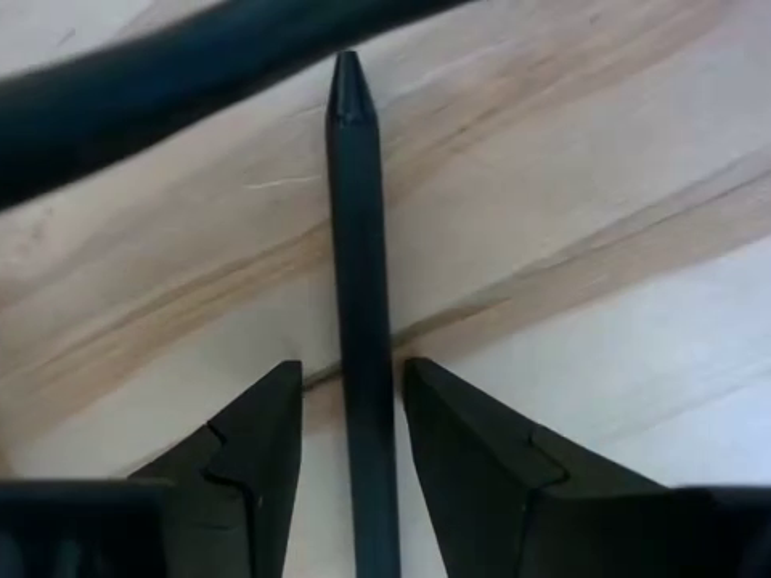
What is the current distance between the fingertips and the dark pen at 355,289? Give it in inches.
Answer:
0.9 inches.
